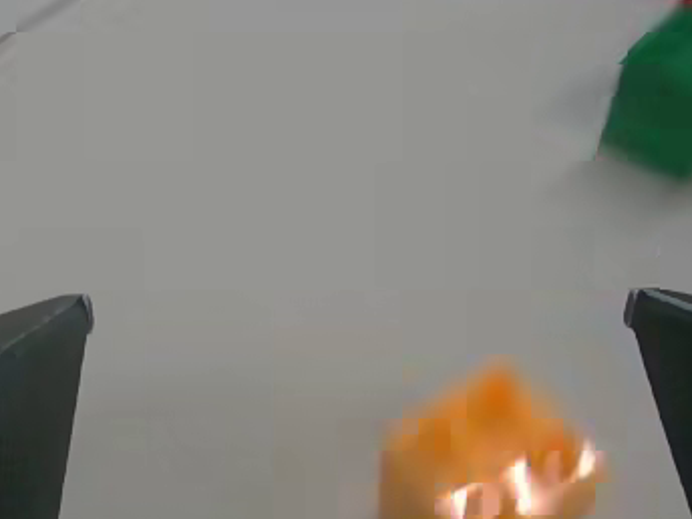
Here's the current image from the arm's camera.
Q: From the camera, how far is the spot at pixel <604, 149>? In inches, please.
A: Looks like 10.0 inches.
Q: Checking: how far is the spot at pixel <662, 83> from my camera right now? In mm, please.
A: It's 235 millimetres away.
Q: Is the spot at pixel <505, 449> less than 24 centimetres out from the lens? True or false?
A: true
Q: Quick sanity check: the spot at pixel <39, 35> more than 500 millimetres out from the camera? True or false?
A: false
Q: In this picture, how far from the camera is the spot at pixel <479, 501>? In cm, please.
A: Estimated at 15.0 centimetres.
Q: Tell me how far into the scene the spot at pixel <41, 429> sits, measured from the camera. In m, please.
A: That's 0.079 metres.
